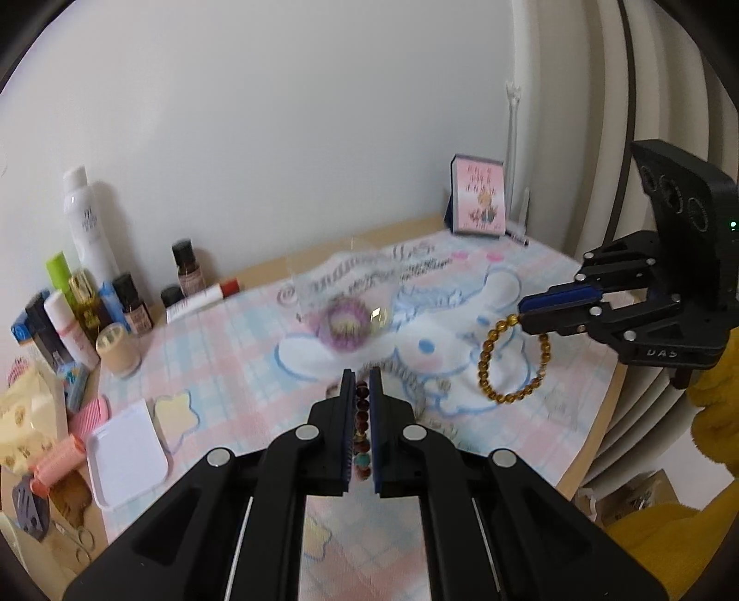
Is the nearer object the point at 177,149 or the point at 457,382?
the point at 457,382

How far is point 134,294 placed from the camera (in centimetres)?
27.7

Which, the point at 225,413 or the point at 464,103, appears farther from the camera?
the point at 464,103

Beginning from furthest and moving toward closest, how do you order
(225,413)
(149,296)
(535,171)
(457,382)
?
(535,171)
(149,296)
(457,382)
(225,413)

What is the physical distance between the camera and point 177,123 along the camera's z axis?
0.257 metres

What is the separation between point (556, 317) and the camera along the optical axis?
14.0 cm

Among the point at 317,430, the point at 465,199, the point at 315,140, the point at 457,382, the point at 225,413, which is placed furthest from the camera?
the point at 465,199

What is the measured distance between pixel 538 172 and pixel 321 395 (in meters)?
0.751

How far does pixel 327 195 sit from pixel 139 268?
0.333 metres

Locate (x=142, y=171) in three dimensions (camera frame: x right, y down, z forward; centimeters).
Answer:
(-30.2, -18.8, 26.0)

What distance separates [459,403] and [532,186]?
68.1 centimetres

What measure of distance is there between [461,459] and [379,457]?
2.3cm

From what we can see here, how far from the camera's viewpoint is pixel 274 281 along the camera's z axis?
388 mm

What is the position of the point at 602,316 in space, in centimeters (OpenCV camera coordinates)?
(13.1, 0.3, 11.7)

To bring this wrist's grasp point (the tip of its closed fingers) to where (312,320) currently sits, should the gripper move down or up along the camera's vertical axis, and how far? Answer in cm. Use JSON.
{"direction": "up", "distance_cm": 2.4}

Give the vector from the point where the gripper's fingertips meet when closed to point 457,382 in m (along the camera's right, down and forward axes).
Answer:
(0.085, 0.031, 0.117)

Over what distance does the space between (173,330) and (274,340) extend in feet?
0.468

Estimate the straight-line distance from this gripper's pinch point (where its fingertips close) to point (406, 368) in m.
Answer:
0.140

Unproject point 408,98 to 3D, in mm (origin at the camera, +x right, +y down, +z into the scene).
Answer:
(85, -417, 440)

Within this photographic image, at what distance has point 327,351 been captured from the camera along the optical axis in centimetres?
28.0

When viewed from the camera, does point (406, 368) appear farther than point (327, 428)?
Yes

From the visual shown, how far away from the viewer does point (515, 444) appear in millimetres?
191

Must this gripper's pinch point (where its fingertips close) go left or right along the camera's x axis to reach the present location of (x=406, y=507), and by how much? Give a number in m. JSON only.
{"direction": "right", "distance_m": 0.028}

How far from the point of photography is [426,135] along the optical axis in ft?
1.673

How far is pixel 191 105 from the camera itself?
0.255 meters

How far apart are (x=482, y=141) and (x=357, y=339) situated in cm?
65.5

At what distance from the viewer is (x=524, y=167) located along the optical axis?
656 mm
